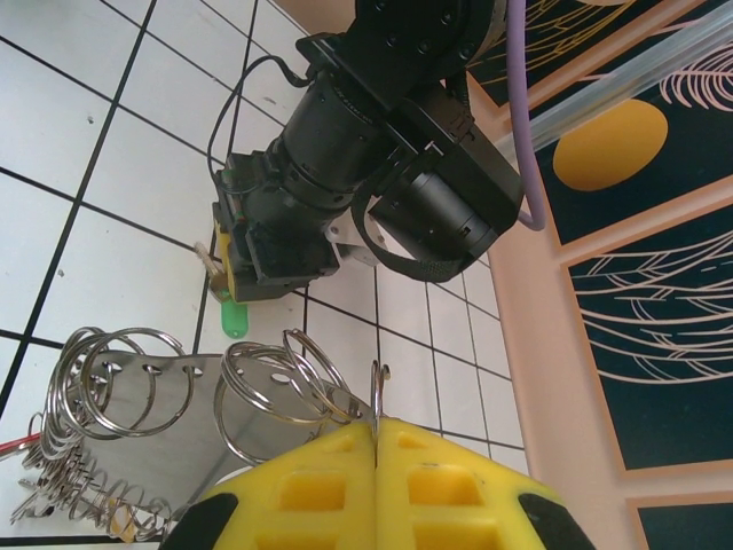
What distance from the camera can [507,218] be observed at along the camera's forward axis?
222mm

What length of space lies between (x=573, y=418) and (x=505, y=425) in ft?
0.360

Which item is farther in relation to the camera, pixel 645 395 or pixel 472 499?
pixel 645 395

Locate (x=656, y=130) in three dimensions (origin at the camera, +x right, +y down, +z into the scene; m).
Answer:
(0.461, -0.237, 0.710)

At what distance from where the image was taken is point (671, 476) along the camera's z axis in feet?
1.785

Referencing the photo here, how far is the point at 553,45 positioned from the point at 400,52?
666 mm

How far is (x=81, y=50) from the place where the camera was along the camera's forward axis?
1.140 feet

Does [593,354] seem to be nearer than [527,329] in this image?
Yes

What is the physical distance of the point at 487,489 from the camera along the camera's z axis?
6.5cm

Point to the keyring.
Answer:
(377,391)

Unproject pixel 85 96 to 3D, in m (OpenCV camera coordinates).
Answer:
(-0.210, -0.137, 0.336)

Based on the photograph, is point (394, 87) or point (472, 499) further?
point (394, 87)

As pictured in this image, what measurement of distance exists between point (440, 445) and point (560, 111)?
0.873 m

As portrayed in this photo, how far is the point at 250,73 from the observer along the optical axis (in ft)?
1.615

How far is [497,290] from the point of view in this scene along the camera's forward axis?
2.575 feet

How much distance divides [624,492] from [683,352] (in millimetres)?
195

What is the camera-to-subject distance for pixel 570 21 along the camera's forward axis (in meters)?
0.682

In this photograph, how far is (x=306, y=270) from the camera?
0.952 ft
